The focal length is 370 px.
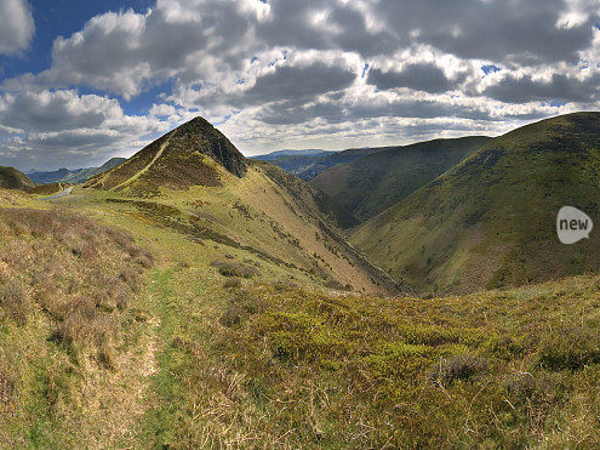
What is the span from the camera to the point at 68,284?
54.2 feet

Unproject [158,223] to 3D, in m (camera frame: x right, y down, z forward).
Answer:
(-14.79, -0.13, 41.11)

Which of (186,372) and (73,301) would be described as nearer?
(186,372)

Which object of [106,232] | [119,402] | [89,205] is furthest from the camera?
[89,205]

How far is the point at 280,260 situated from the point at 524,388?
131 feet

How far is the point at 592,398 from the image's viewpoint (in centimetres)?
913

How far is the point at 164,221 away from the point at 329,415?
37.4m

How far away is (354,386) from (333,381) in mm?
689

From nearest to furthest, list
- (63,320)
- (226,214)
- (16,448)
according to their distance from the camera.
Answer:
1. (16,448)
2. (63,320)
3. (226,214)

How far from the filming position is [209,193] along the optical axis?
73114 millimetres

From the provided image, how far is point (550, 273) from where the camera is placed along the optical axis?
62662 millimetres

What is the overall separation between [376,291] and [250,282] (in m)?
42.8

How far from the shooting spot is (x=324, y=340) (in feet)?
45.9

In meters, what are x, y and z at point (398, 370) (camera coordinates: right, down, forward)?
(3.33, 4.85, 11.88)

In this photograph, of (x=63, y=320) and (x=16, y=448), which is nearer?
(x=16, y=448)

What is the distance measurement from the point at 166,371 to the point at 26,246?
1010 centimetres

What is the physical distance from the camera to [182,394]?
11547 millimetres

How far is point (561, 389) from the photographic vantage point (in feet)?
32.5

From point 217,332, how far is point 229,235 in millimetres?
34830

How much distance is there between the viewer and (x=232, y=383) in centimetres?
1157

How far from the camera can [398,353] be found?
1296 centimetres

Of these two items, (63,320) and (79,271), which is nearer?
(63,320)

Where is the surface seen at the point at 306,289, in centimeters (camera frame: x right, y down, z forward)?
(56, 425, 2429)
